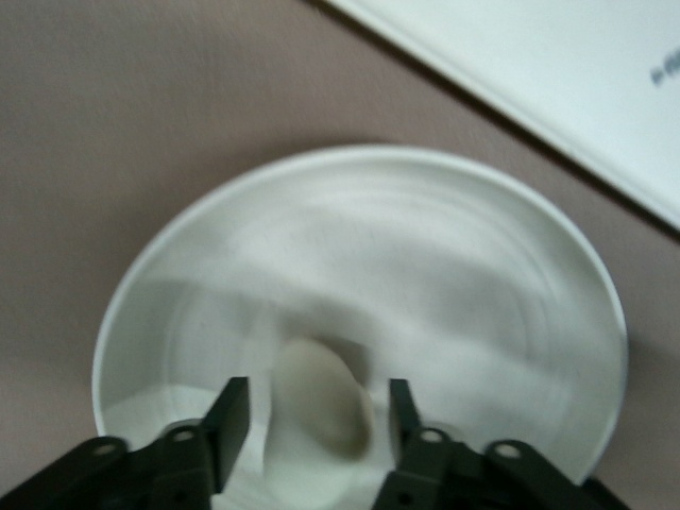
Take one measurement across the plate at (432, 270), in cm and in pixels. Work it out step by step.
True span ~ 20.6 cm
Edges: (101, 327), (624, 327)
Apparent span = 624 - 101 = 523 px
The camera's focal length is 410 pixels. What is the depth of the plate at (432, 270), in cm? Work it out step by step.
Distance = focal length * true span / apparent span = 410 * 20.6 / 523 = 16.1 cm
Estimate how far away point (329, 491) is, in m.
0.15
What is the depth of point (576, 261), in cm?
15.9
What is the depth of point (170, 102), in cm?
13.6
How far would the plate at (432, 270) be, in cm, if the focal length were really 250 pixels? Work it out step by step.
Distance = focal length * true span / apparent span = 250 * 20.6 / 523 = 9.8 cm
